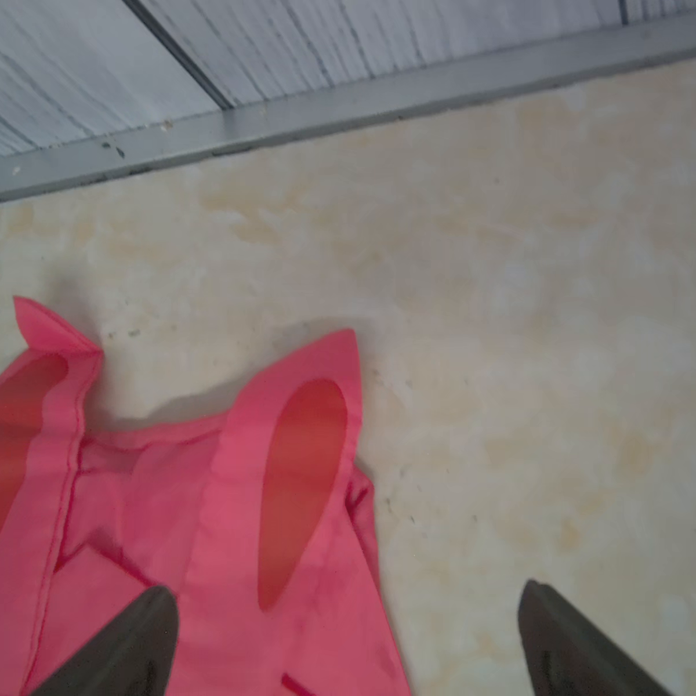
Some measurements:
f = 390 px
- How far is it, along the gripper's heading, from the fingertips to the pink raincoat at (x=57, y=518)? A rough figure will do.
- About 3 inches, forward only.
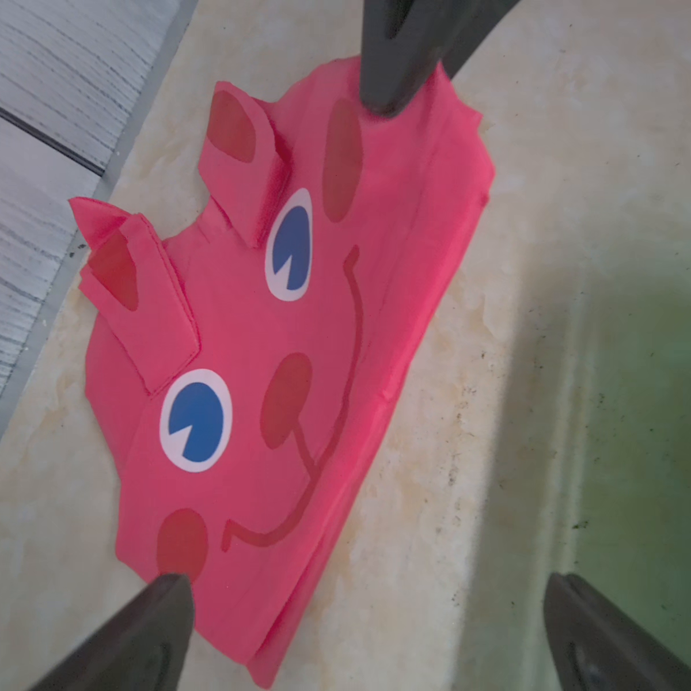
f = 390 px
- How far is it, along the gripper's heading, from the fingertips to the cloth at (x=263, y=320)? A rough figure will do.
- About 5 inches, forward only.
